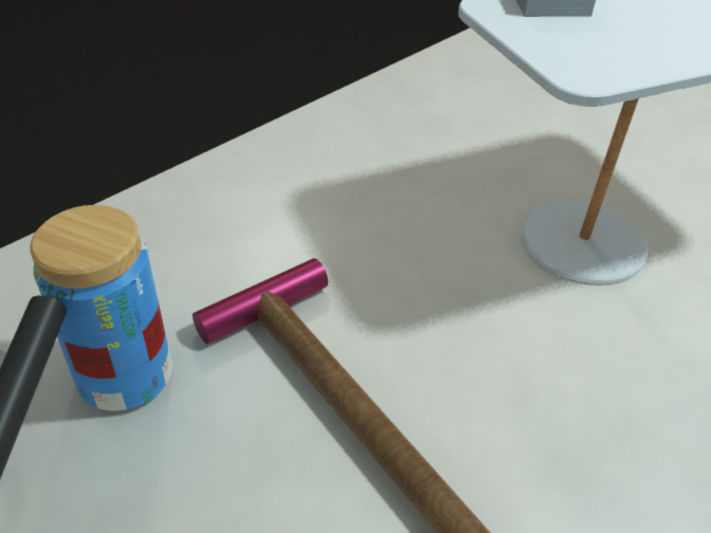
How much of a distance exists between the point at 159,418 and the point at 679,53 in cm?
42.2

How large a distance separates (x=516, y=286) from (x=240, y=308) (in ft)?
0.76

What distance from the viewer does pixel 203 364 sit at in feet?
1.74

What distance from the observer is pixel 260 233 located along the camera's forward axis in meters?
0.64

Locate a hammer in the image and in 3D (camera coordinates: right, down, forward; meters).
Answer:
(339, 389), at (-0.012, 0.085, 0.488)

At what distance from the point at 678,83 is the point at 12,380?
421mm

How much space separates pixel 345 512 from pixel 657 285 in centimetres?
33.7

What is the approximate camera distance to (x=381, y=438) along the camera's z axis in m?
0.46

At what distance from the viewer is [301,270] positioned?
570 millimetres

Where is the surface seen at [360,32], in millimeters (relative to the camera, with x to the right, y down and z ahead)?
(15, -785, 2382)

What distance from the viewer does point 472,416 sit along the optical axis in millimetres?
506

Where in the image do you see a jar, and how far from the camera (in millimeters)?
[104, 305], 420 millimeters

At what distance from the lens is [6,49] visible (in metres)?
2.23

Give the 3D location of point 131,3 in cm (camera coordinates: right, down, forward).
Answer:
(-80.3, -94.3, 250.4)

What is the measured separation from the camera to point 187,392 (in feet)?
1.67

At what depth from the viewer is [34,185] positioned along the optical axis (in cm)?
171.4
